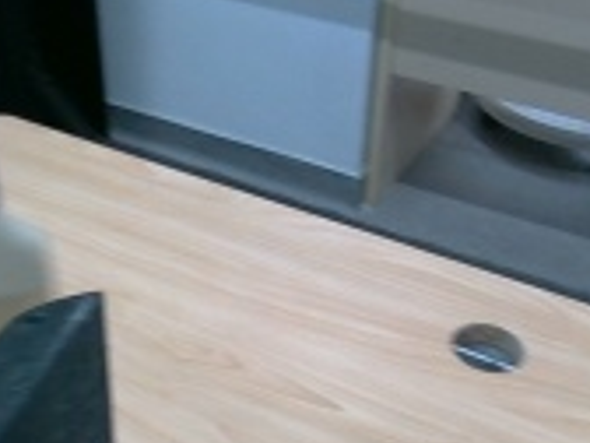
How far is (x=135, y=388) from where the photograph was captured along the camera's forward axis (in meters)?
0.477

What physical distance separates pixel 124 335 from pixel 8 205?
20.1cm

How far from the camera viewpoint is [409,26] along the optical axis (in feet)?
5.279

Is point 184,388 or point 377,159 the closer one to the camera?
point 184,388

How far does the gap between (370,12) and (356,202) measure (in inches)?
17.65

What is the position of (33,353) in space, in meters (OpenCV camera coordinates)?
(-0.028, 0.014, 0.080)

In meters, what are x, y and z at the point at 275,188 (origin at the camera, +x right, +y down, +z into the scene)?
(-0.047, -0.078, 1.875)

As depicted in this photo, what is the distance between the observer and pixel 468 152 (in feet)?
6.851

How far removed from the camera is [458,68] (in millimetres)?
1603

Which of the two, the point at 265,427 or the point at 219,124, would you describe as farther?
the point at 219,124

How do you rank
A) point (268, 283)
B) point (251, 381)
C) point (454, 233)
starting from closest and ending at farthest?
1. point (251, 381)
2. point (268, 283)
3. point (454, 233)

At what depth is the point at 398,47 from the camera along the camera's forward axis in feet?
5.393

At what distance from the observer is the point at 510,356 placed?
51.5cm

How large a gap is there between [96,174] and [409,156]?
1370mm

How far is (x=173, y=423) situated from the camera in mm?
453

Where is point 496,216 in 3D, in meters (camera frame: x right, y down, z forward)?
(0.481, -0.010, 1.824)

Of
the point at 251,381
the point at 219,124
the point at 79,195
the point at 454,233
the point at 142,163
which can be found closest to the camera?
the point at 251,381

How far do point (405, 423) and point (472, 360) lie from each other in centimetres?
7.9

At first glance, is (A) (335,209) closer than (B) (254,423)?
No

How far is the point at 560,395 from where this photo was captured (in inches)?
19.04

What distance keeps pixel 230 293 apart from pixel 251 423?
127mm

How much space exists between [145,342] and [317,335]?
0.117m

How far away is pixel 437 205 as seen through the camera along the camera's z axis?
1855 millimetres
